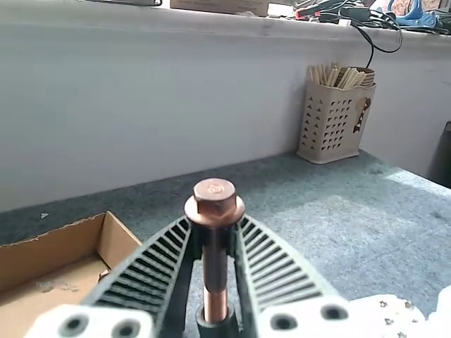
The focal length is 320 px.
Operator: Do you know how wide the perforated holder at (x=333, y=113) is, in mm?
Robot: It measures about 138 mm.
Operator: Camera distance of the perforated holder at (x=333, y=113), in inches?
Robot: 24.6 in or so.
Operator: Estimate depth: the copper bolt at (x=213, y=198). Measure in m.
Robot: I'd say 0.115 m.
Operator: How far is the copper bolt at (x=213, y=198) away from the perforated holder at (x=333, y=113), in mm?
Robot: Looks like 565 mm.
